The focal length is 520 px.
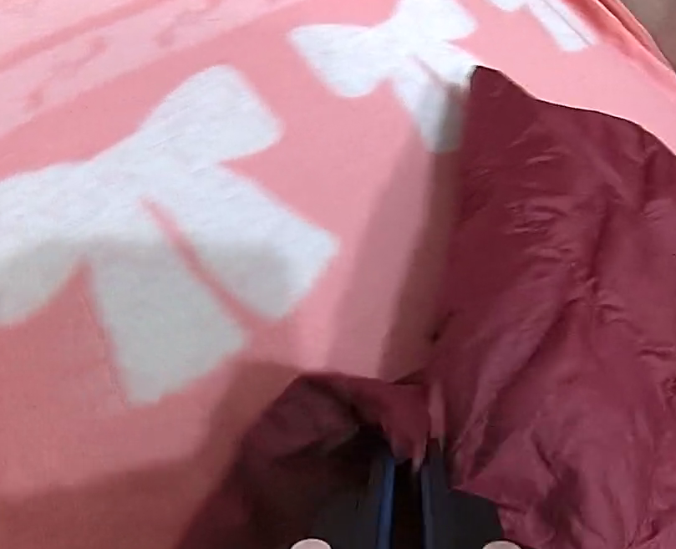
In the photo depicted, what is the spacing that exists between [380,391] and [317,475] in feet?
0.084

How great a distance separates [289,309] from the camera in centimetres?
15.4

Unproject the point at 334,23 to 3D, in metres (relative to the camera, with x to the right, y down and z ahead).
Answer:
(-0.005, -0.116, 0.218)

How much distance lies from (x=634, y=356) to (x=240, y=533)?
0.485 ft

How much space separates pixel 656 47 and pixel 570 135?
23.1 centimetres

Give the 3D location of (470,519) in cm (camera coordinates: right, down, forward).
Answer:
(2.3, 4.5, 8.4)

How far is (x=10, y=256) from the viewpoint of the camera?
0.123 metres

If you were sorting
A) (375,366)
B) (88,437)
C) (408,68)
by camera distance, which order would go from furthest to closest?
(408,68), (375,366), (88,437)

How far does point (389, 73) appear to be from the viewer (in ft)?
0.719

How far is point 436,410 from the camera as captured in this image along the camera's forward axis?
12.6 cm

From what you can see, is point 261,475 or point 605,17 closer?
point 261,475

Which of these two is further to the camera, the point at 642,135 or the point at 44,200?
the point at 642,135

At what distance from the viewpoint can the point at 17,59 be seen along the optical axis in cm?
15.3

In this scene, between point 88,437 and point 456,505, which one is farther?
point 88,437

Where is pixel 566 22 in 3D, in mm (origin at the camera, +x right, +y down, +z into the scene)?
(151, -179, 300)

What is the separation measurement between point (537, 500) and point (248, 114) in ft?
0.516

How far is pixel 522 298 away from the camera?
152mm

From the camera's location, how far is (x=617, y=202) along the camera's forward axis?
204 millimetres

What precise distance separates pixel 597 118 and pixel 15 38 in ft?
0.884

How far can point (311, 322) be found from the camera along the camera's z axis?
0.155m

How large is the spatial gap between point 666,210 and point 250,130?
0.198 meters

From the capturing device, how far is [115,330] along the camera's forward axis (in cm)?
12.8

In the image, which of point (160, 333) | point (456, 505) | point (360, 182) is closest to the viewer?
point (456, 505)
